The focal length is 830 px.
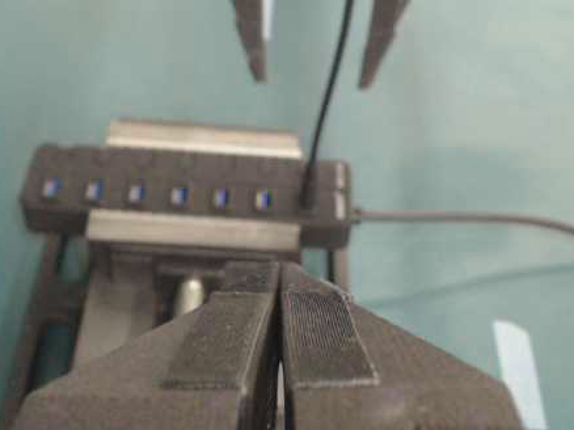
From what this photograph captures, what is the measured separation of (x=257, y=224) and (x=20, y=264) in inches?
5.19

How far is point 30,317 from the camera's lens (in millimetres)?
402

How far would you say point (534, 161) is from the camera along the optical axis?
0.51 m

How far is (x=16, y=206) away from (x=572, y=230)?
0.31 meters

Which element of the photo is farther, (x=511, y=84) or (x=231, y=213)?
(x=511, y=84)

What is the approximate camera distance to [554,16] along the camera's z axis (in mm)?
614

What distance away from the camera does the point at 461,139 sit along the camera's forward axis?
519 mm

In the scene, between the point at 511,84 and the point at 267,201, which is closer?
the point at 267,201

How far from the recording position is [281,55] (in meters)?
0.56

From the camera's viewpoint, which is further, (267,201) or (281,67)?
(281,67)

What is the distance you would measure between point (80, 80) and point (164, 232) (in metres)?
0.18

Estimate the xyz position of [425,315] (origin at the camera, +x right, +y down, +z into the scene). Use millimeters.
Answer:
(72, 52, 431)

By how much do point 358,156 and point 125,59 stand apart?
0.543 ft

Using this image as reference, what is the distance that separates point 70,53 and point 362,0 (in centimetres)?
21.0

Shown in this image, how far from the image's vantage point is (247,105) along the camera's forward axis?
0.52m

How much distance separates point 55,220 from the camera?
0.40m

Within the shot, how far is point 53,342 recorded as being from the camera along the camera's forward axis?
40.2 cm

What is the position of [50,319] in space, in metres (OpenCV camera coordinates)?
(-0.114, 0.050, 0.404)

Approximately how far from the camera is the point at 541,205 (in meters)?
0.49

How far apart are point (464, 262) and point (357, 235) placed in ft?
0.20

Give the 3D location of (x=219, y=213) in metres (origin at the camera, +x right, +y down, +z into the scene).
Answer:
(-0.032, -0.001, 0.394)
